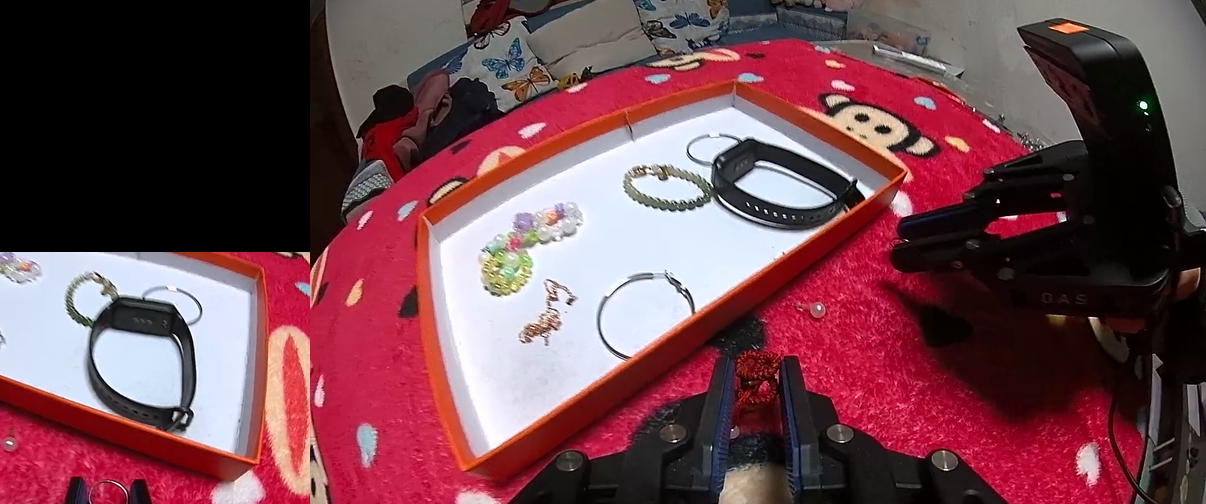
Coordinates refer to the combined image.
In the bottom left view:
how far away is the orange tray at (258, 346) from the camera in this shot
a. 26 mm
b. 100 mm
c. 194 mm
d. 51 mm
c
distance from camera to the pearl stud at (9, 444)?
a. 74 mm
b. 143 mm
b
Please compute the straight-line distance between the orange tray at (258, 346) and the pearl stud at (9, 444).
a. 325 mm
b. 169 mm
b
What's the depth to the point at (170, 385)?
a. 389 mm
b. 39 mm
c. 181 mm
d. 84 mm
c
